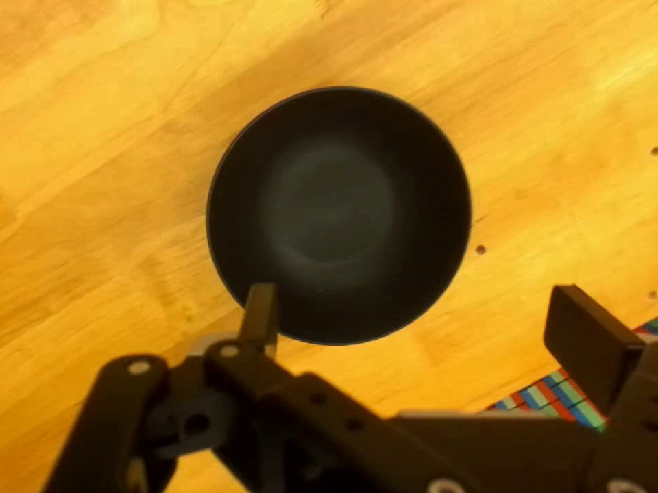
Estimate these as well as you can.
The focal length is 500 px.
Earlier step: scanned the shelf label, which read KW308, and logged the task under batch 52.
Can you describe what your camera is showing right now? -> An empty black bowl sits on a light wooden surface, with dark gripper parts along the bottom and a bit of colourful patterned material at the lower right.
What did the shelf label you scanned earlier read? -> KW308
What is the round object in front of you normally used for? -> Holding or serving food
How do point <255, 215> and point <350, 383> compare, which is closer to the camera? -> point <255, 215>
